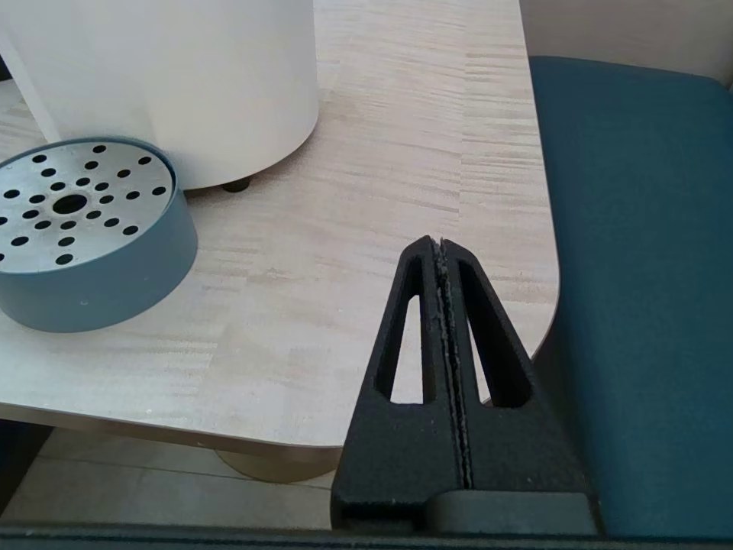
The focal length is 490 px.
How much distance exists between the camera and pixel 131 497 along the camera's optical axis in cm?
98.4

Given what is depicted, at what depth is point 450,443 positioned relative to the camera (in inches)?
2.88

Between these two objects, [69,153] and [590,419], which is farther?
[590,419]

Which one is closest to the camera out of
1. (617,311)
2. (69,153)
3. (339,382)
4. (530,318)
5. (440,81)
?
(339,382)

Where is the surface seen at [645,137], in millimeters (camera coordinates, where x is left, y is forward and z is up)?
(-546, 924, 270)

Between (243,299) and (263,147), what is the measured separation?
115 mm

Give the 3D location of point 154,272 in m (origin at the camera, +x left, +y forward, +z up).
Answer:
(0.120, 0.283, 0.001)

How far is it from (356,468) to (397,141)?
1.217 feet

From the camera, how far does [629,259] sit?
70.2cm

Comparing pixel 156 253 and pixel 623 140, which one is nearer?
pixel 156 253

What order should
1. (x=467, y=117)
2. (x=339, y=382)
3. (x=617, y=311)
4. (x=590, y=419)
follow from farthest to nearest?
(x=617, y=311) > (x=590, y=419) > (x=467, y=117) > (x=339, y=382)

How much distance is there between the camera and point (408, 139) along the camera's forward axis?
1.359 feet

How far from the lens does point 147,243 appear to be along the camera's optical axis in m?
0.271

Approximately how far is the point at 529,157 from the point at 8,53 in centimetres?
36.3

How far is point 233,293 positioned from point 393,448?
244 millimetres

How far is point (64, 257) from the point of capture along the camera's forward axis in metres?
0.258

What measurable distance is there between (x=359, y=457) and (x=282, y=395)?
0.191 m

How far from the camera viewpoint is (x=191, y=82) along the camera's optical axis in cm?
29.4

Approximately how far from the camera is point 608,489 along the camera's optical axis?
484 millimetres

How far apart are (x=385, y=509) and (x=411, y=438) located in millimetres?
12

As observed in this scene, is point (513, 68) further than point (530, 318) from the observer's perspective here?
Yes

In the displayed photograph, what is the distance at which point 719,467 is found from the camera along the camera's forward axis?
49.4cm

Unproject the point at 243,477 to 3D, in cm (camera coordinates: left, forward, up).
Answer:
(25.0, 100.7, -41.4)
